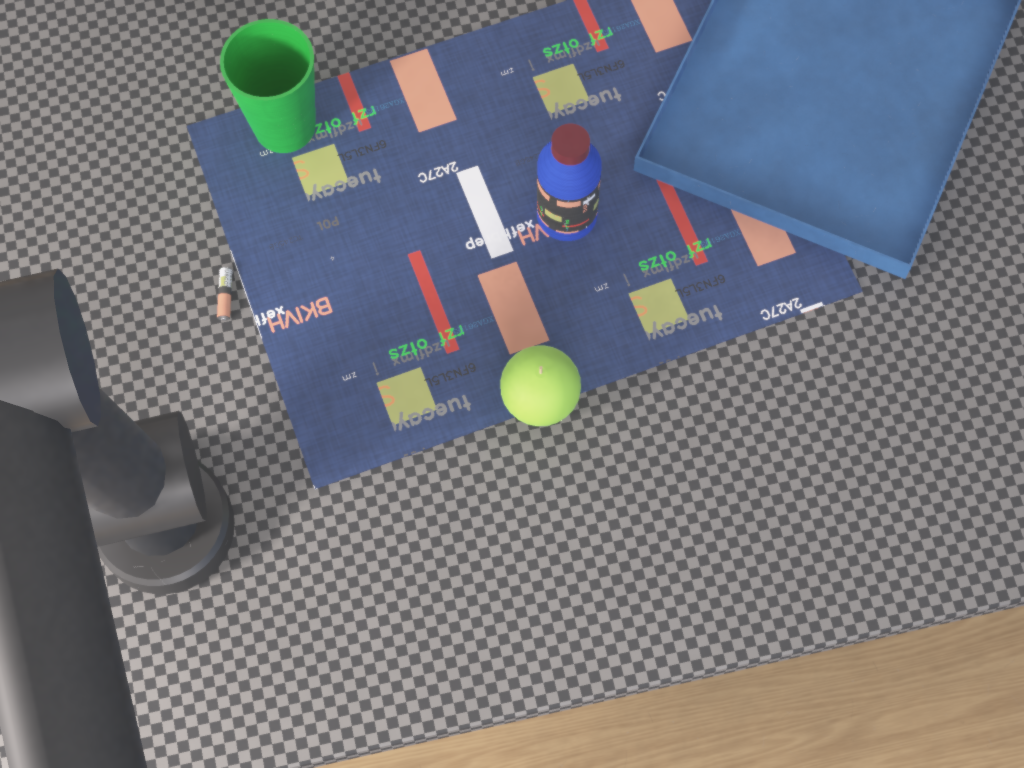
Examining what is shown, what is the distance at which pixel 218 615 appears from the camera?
129.3 cm

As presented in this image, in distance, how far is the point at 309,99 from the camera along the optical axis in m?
1.373

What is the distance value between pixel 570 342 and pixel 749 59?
310 mm

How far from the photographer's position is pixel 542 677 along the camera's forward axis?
127.4 centimetres

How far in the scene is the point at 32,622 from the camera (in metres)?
0.783

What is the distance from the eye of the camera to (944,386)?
1.355 metres

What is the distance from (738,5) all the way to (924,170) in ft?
0.732

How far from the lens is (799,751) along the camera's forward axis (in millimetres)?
2031

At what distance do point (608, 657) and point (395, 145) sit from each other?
0.477 metres

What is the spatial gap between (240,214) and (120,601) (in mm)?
342

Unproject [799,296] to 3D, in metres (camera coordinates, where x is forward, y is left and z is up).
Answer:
(1.382, -0.238, 0.072)

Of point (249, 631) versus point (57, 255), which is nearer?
point (249, 631)

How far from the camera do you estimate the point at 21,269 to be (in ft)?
4.591

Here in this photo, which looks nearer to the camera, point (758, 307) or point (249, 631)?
point (249, 631)

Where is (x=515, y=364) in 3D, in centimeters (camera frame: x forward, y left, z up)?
(130.7, -0.3, 1.5)

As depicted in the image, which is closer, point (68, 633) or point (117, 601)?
point (68, 633)

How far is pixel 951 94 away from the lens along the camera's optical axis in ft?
4.743
